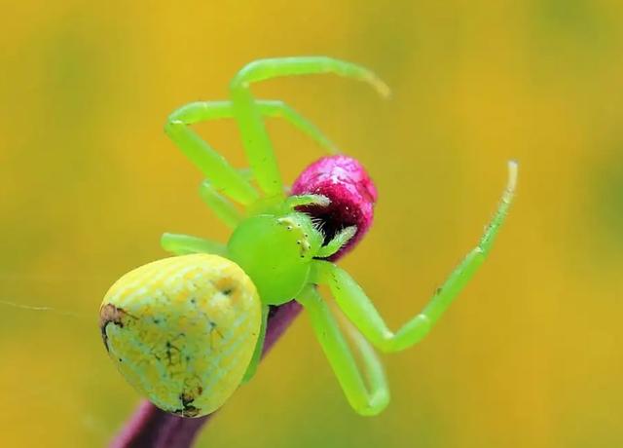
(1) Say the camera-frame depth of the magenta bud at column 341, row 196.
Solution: Approximately 0.050 metres.
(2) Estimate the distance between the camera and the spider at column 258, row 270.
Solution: Approximately 0.053 metres.
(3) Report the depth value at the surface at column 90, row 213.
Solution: Approximately 0.073 metres.
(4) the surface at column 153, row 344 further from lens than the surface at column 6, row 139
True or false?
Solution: False.
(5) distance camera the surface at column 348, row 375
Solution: Approximately 0.056 metres.
